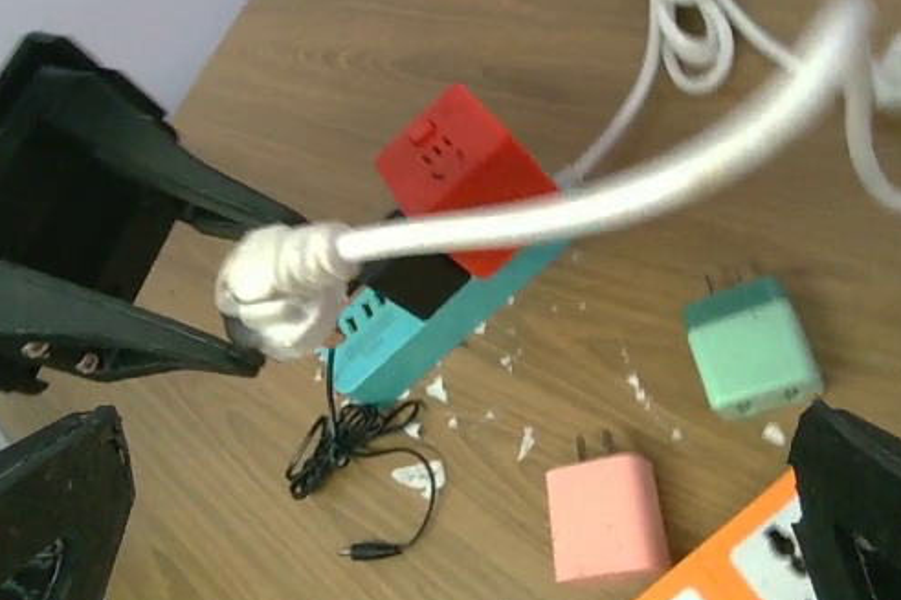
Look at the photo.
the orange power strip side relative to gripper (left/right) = right
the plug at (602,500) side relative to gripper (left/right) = right
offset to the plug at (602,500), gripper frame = right: 5.6 cm, down: 15.3 cm and forward: 12.7 cm
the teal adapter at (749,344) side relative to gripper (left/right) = right
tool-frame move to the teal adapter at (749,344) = right: 11.2 cm, down: 9.8 cm and forward: 15.2 cm
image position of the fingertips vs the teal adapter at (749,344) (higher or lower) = lower
